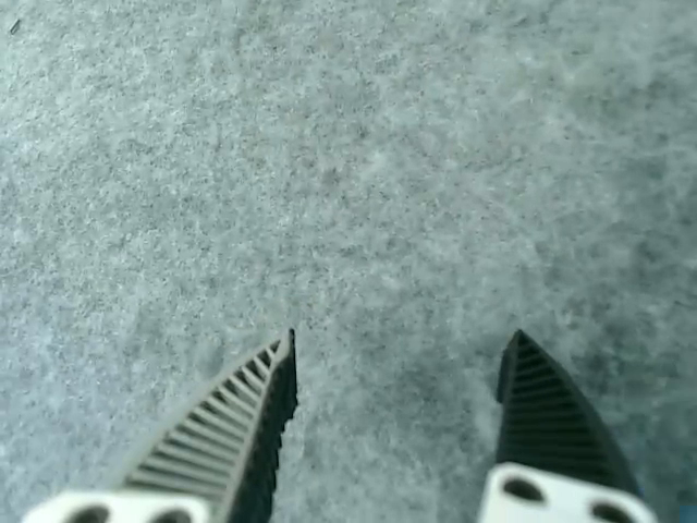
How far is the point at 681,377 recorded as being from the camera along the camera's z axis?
12.7 cm

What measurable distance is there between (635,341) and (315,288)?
9.3cm

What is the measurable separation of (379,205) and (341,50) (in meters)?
0.063

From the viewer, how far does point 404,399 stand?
0.146m

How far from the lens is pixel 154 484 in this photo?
7.8 cm

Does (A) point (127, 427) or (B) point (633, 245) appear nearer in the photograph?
(B) point (633, 245)

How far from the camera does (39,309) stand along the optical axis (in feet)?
0.637

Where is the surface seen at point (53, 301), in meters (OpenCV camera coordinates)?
(-0.115, 0.014, 0.193)

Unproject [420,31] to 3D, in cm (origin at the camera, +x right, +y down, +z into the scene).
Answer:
(2.5, -8.2, 17.2)

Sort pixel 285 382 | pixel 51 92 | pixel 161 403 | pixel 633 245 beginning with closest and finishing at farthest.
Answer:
pixel 285 382, pixel 633 245, pixel 161 403, pixel 51 92

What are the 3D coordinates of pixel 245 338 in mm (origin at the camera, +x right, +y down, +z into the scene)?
(-34, 24, 166)

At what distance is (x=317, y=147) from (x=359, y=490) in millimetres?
112

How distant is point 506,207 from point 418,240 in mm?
28

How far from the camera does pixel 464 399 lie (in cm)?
14.1

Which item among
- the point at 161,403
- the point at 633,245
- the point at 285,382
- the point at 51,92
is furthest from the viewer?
the point at 51,92

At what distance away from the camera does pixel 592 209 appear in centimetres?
14.2

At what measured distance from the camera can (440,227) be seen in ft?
0.505

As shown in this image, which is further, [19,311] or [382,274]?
[19,311]

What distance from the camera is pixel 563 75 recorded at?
0.502 feet

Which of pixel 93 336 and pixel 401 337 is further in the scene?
pixel 93 336

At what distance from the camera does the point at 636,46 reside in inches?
5.84

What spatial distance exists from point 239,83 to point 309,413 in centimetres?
12.6

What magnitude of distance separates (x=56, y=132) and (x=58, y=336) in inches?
3.54
